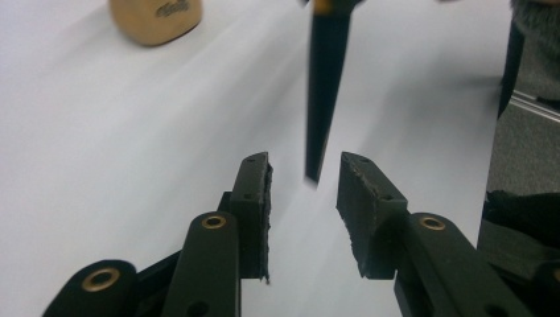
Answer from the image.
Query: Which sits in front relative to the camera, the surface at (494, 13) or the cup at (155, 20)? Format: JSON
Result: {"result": "cup at (155, 20)"}
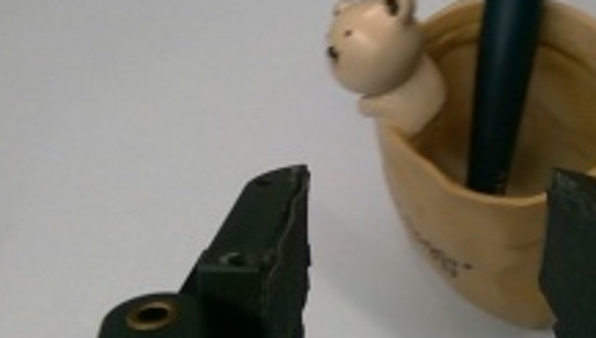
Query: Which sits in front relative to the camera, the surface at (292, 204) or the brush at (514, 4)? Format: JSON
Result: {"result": "surface at (292, 204)"}
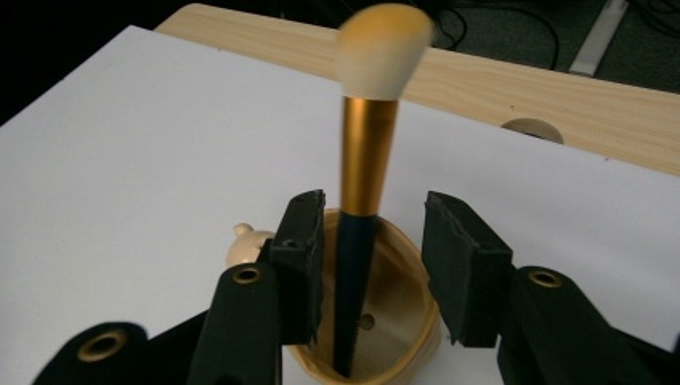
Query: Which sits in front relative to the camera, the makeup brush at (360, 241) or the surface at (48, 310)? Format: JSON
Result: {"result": "makeup brush at (360, 241)"}
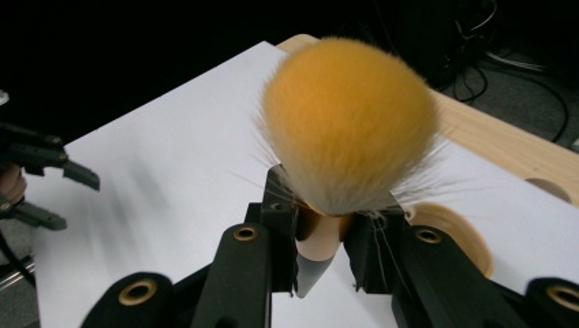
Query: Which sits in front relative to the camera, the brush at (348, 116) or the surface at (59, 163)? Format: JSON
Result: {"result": "brush at (348, 116)"}
